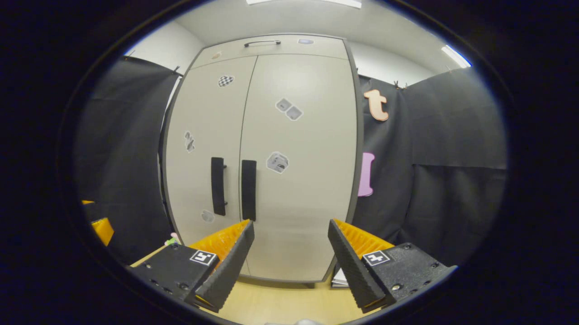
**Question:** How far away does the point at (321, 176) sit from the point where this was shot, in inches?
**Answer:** It's roughly 12.0 inches from the lens.

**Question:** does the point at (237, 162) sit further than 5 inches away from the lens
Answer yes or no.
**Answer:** yes

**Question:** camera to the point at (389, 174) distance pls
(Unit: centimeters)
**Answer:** It's about 85.1 centimeters away.

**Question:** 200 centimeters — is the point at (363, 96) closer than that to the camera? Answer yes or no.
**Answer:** yes

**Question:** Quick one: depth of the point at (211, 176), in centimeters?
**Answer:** It's roughly 30.2 centimeters from the lens.

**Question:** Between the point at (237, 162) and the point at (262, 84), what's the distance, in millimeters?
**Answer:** Estimated: 219 millimeters.

